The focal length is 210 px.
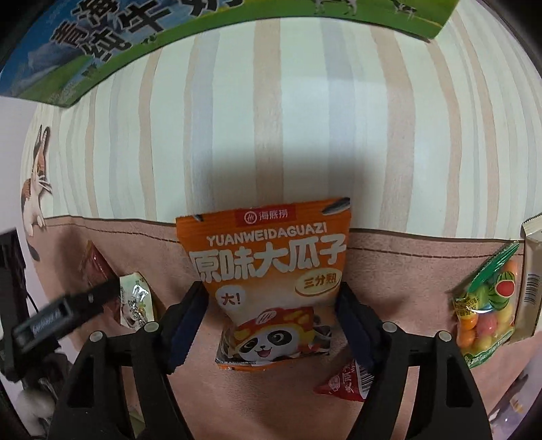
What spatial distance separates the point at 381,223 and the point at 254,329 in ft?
0.287

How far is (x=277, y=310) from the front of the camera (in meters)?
0.103

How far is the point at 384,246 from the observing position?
0.094 metres

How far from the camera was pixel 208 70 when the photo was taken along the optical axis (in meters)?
0.083

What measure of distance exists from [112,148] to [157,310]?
0.422 feet

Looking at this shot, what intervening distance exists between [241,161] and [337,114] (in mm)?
49

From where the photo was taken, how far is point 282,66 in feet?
0.253

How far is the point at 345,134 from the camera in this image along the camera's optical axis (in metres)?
0.080

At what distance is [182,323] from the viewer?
7.7cm

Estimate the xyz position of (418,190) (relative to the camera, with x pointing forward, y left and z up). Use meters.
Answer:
(0.078, -0.067, 0.018)

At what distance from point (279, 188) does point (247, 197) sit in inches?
0.63

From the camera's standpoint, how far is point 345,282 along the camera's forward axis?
10.4 cm

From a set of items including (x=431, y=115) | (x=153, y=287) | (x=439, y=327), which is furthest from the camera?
(x=153, y=287)

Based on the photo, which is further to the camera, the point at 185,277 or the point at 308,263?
the point at 185,277

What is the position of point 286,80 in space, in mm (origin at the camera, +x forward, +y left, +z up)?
(79, -6, 69)

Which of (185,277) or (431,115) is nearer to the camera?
(431,115)

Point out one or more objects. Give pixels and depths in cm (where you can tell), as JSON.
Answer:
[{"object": "striped sheet", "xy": [271, 135], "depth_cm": 8.7}, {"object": "pink cloth", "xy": [406, 270], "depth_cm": 9.4}, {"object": "milk carton box", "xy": [101, 51]}]

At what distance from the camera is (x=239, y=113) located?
8.7cm
